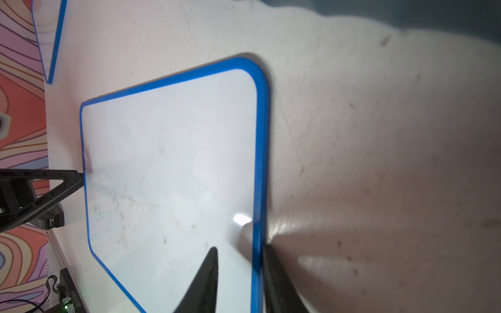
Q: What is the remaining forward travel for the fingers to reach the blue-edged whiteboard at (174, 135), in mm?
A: 67
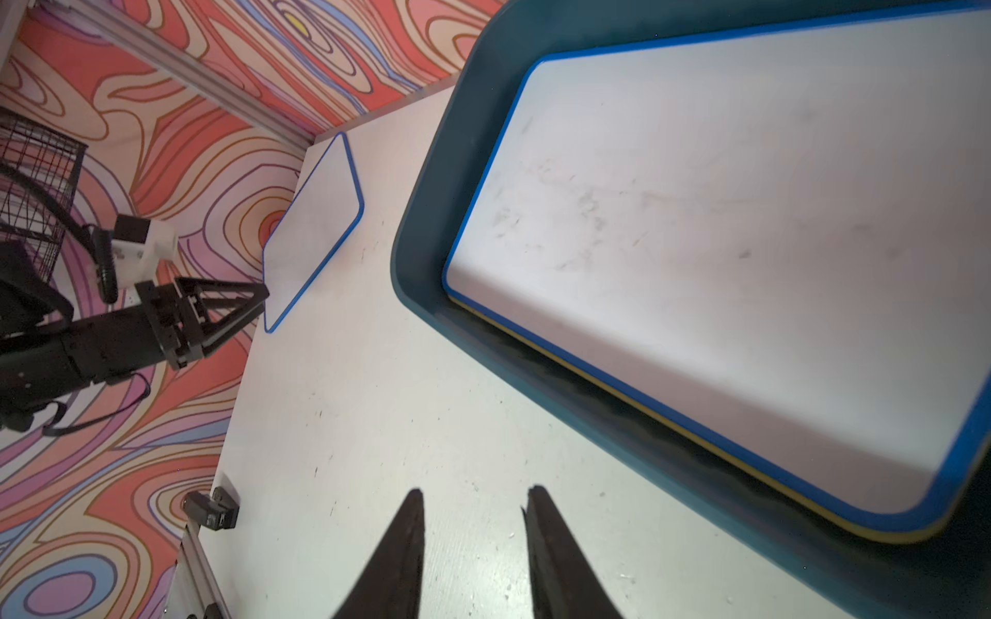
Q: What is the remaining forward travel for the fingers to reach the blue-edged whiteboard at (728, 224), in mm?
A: 123
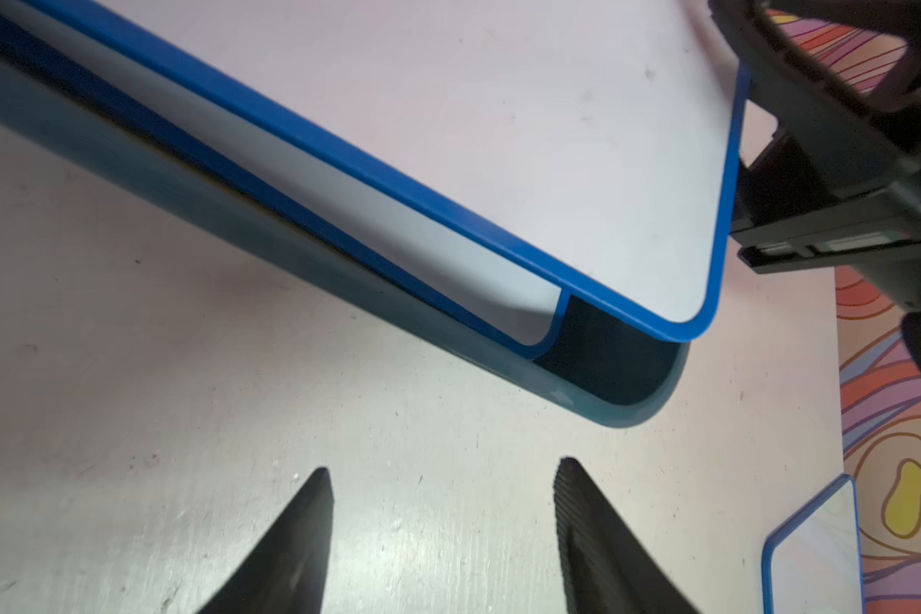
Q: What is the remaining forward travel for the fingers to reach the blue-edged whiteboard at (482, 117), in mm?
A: 42
